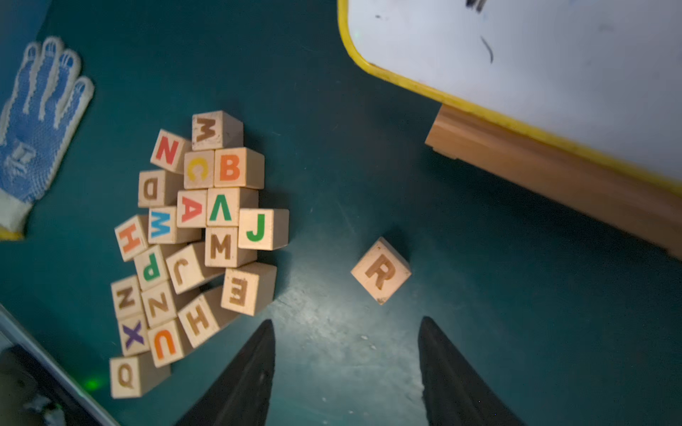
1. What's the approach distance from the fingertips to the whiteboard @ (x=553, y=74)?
Around 6.8 cm
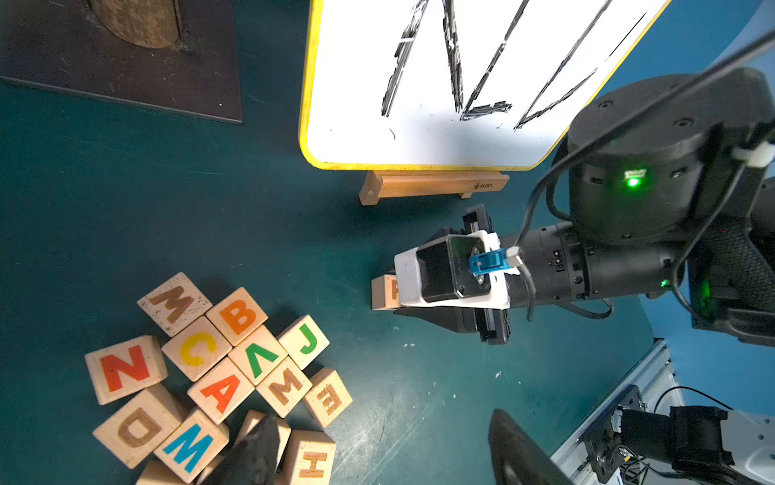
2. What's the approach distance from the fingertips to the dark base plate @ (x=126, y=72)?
Around 18.8 cm
